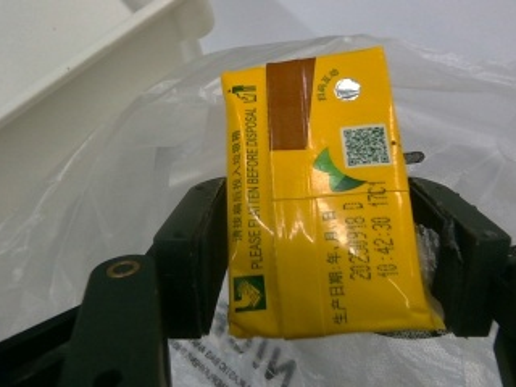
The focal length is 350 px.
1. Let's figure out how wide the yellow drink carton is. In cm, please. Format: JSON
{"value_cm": 3.8}
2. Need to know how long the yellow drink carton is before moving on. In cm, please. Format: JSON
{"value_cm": 6.2}
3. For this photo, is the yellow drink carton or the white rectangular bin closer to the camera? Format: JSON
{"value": "yellow drink carton"}
